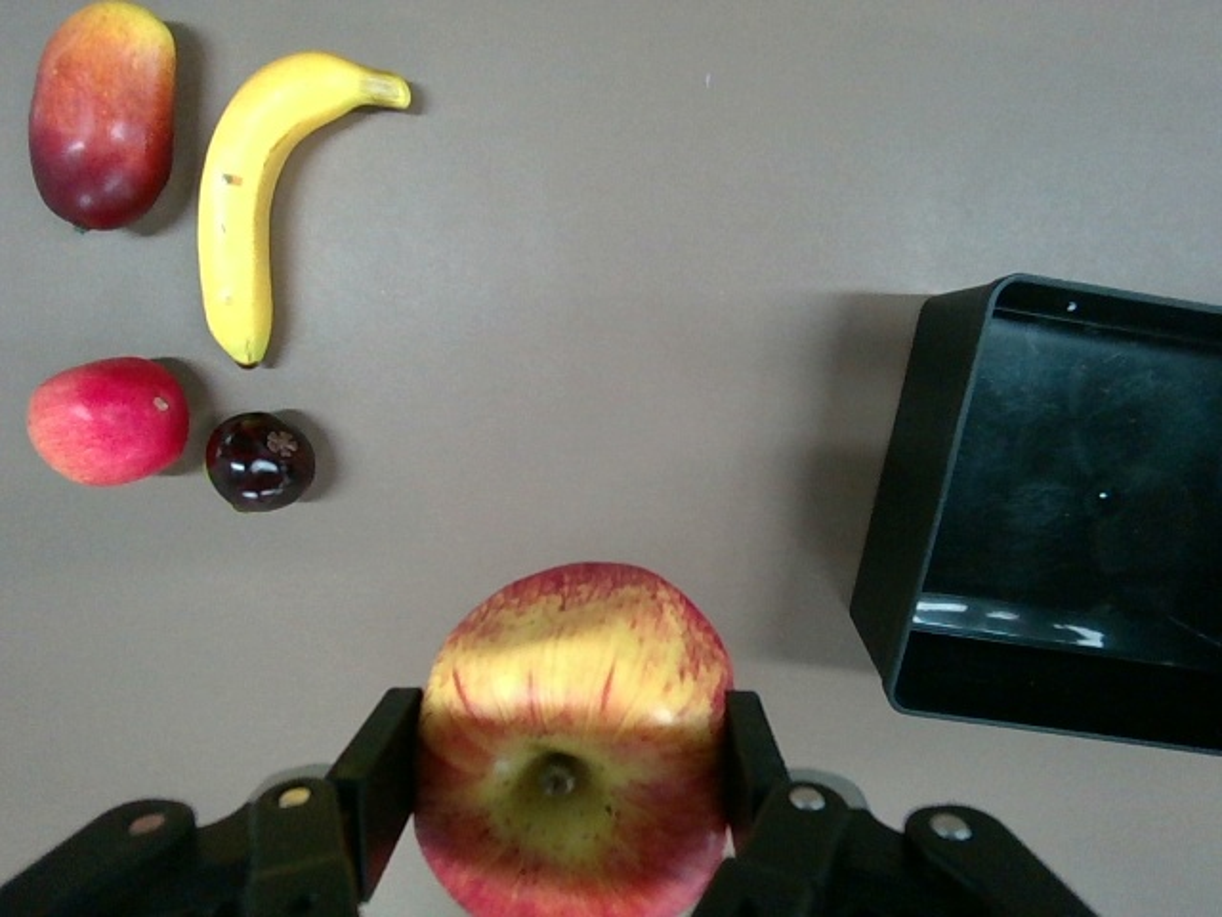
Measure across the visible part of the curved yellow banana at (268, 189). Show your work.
Actual size ≈ 15.7 cm
Opposite edges: (204, 302), (343, 60)
Size in the image = √((343 − 204)² + (302 − 60)²) = 279 px
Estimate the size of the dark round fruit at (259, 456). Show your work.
Actual size ≈ 5.8 cm
Opposite edges: (259, 413), (259, 511)
Size in the image = 511 − 413 = 98 px
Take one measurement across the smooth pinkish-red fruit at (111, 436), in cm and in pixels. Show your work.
Actual size ≈ 7.0 cm
Opposite edges: (93, 362), (123, 482)
Size in the image = √((123 − 93)² + (482 − 362)²) = 124 px
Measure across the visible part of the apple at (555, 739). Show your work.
Actual size ≈ 5.7 cm
Opposite edges: (420, 736), (720, 743)
Size in the image = √((720 − 420)² + (743 − 736)²) = 300 px
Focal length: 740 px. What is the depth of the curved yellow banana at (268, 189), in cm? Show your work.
Distance = focal length × actual size ÷ size in the image = 740 × 15.7 ÷ 279 = 41.6 cm
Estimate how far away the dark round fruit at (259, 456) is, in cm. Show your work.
Distance = focal length × actual size ÷ size in the image = 740 × 5.8 ÷ 98 = 43.8 cm
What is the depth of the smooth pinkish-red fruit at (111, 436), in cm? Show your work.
Distance = focal length × actual size ÷ size in the image = 740 × 7.0 ÷ 124 = 41.8 cm
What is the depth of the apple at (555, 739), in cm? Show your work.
Distance = focal length × actual size ÷ size in the image = 740 × 5.7 ÷ 300 = 14.1 cm
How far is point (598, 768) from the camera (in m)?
0.133
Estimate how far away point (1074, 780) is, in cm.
53.6
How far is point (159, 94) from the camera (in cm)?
40.1
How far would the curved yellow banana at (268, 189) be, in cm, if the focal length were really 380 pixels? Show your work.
Distance = focal length × actual size ÷ size in the image = 380 × 15.7 ÷ 279 = 21.4 cm
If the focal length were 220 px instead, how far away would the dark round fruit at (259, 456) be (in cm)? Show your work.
Distance = focal length × actual size ÷ size in the image = 220 × 5.8 ÷ 98 = 13.0 cm
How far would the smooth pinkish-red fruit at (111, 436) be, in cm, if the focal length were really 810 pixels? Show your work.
Distance = focal length × actual size ÷ size in the image = 810 × 7.0 ÷ 124 = 45.7 cm
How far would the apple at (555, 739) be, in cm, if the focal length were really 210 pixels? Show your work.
Distance = focal length × actual size ÷ size in the image = 210 × 5.7 ÷ 300 = 4.0 cm
